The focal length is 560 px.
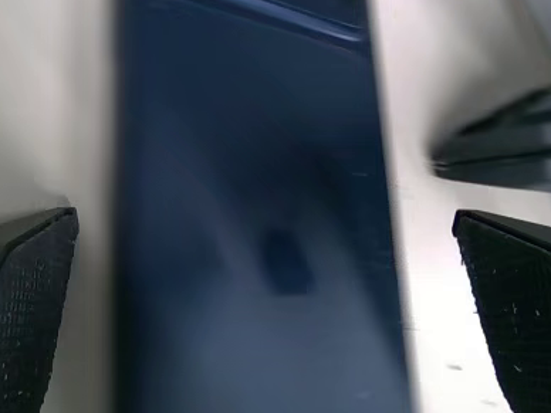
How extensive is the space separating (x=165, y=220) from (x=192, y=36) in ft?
0.123

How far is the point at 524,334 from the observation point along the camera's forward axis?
8.6 cm

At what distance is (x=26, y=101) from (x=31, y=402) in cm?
5.3

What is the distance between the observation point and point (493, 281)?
0.094 meters

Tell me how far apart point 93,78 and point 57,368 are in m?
0.054

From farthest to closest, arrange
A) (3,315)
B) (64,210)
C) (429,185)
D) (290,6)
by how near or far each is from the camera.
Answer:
(429,185) > (290,6) > (64,210) > (3,315)

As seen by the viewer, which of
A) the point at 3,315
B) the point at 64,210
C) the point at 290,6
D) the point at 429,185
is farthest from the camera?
the point at 429,185

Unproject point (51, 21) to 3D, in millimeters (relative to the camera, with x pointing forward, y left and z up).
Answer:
(103, 43, 36)

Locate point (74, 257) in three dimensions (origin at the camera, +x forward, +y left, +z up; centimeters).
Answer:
(9.7, 3.6, -0.9)

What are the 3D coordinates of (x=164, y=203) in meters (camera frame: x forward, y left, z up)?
(0.096, 0.019, 0.001)

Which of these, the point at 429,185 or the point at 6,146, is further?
the point at 429,185

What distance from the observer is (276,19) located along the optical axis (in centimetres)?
12.4

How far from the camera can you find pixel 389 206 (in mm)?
140

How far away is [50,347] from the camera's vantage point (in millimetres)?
84

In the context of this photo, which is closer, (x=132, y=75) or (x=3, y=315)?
(x=3, y=315)

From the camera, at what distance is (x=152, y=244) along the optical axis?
9.4 centimetres

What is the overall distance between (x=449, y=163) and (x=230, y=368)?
100mm

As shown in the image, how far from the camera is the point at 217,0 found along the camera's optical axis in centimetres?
11.3

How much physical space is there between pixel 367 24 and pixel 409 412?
9.5 cm

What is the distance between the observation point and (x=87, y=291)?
0.097m

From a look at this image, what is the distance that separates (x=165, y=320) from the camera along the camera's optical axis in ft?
0.305

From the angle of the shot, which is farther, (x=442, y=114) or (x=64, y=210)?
(x=442, y=114)
